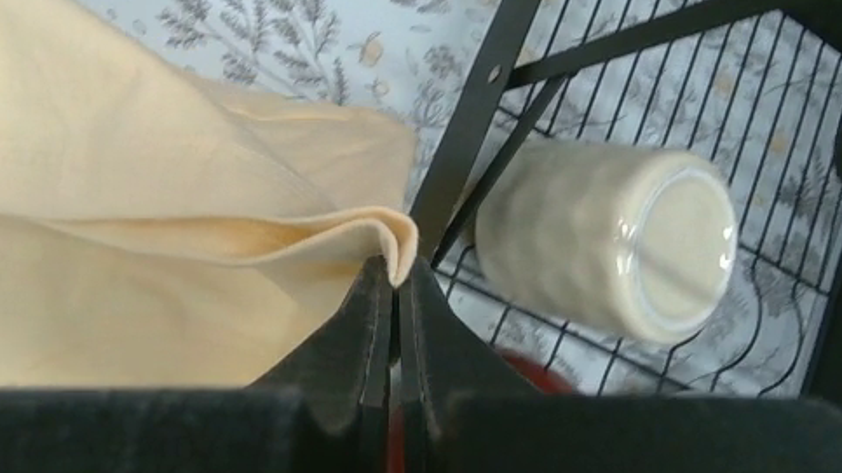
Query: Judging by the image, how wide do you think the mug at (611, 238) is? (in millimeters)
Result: 77mm
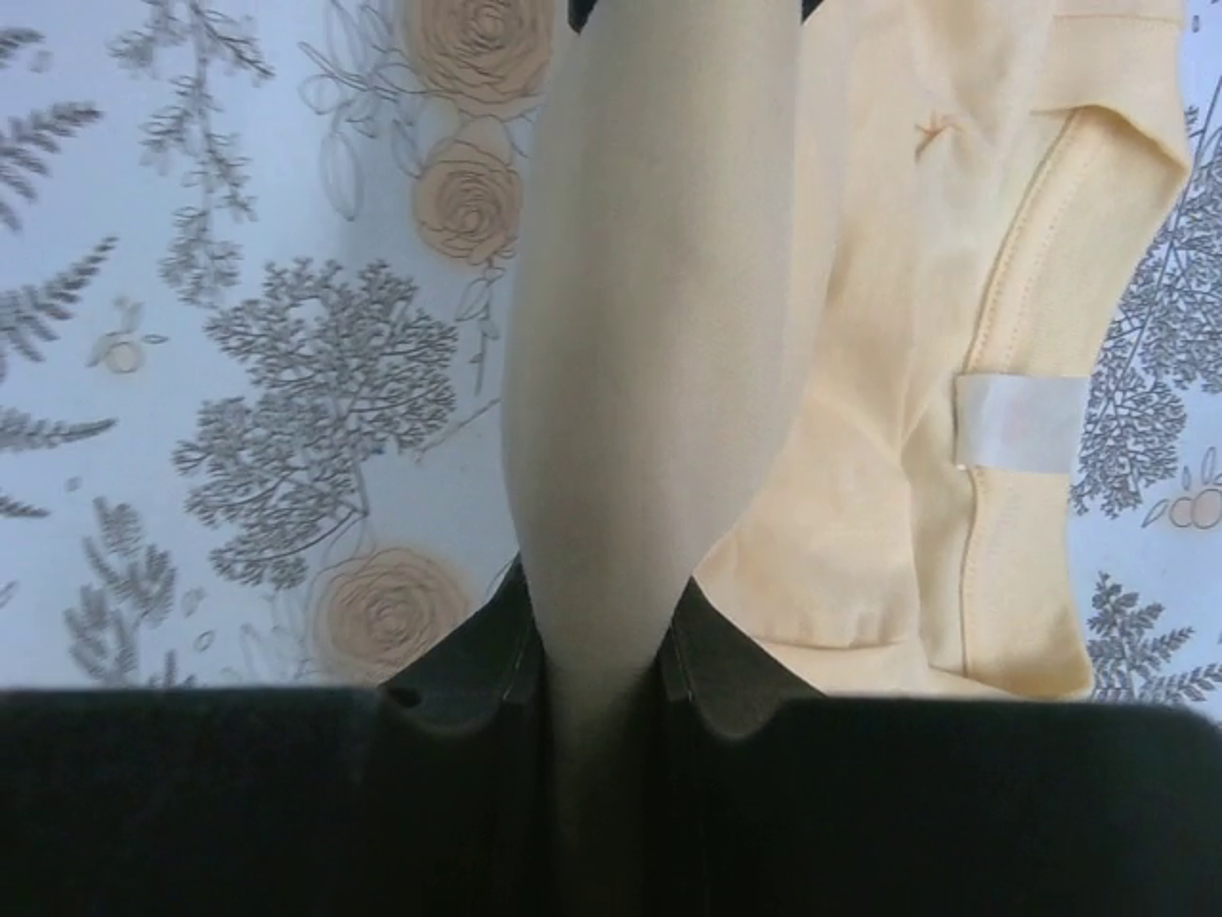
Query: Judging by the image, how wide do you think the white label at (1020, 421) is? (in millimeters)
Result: 25mm
